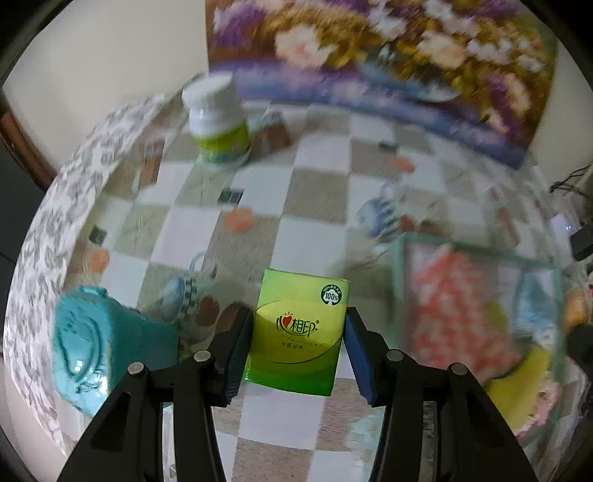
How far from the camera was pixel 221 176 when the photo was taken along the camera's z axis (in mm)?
239

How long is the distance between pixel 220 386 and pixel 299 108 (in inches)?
13.91

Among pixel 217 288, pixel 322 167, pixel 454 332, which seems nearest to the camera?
pixel 454 332

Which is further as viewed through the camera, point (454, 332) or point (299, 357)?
point (454, 332)

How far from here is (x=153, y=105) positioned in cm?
33.4

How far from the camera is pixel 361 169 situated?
9.45 inches

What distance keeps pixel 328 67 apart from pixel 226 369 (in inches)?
14.46

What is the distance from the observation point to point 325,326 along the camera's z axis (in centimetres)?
10.9

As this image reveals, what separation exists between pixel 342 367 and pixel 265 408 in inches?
2.74

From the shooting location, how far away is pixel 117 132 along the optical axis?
1.007 feet

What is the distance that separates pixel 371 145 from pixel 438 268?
0.182 m

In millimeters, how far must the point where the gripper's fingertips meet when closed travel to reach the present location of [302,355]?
29

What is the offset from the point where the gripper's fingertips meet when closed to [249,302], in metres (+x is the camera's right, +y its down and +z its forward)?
(-0.038, 0.005, 0.053)

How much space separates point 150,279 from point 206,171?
14.0cm

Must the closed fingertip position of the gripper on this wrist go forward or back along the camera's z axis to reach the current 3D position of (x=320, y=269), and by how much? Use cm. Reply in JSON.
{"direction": "forward", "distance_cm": 6.5}

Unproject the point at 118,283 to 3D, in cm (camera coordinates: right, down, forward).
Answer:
(-18.7, 3.1, 18.6)

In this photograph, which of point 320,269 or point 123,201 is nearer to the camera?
point 320,269

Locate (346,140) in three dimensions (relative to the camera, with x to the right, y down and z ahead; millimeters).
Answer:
(65, -146, 261)

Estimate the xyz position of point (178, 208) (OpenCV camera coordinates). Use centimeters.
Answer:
(-12.8, -5.0, 22.2)

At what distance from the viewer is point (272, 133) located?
0.268 metres

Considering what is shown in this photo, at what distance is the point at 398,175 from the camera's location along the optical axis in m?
0.237

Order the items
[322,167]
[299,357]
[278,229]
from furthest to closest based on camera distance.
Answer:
[322,167] → [278,229] → [299,357]

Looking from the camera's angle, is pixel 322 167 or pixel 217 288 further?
pixel 322 167

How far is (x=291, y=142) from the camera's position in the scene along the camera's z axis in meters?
0.259

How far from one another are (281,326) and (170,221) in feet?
0.587

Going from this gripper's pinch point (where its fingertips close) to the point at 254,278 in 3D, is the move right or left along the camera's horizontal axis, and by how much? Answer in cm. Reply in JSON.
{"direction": "left", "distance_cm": 3.5}

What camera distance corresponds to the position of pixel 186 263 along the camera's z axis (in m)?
0.197
